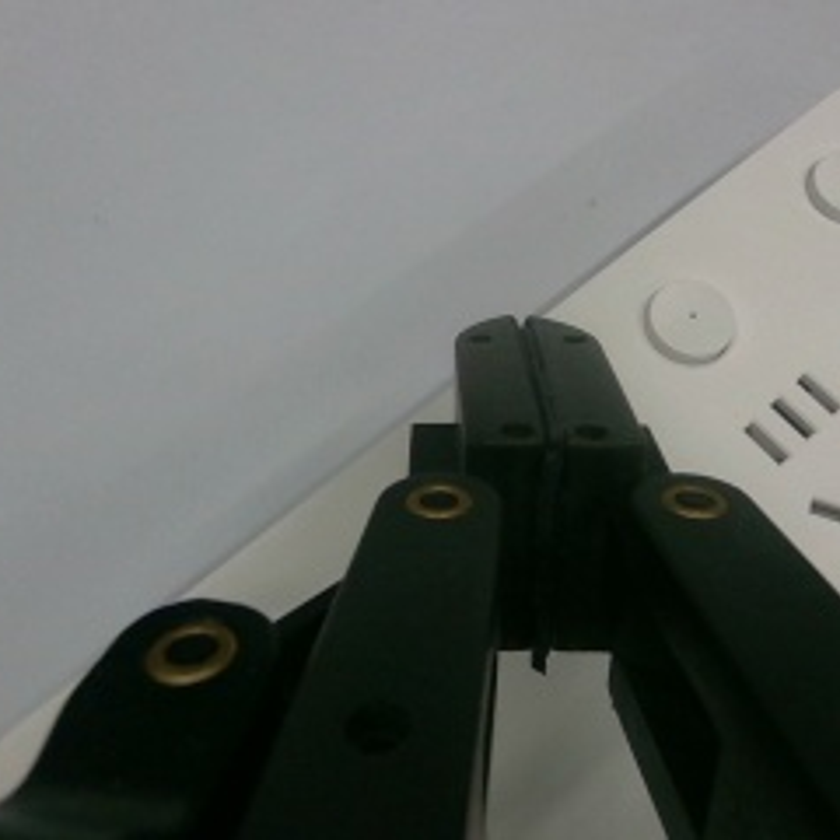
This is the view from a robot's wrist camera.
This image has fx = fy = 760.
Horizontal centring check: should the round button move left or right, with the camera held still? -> left
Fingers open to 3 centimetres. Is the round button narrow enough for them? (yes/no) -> yes
